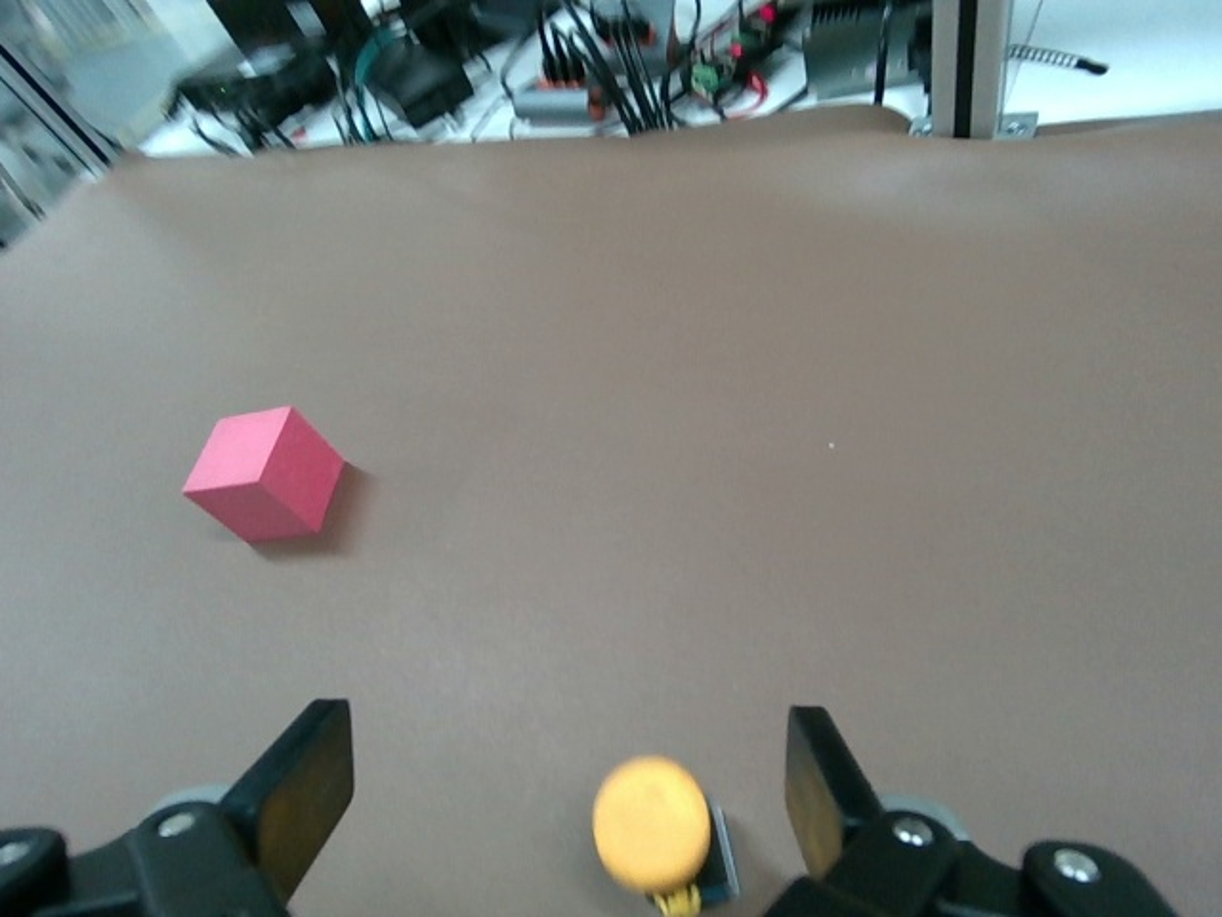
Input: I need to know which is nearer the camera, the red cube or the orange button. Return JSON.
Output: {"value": "orange button"}
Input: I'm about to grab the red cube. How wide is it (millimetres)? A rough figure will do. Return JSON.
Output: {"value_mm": 85}
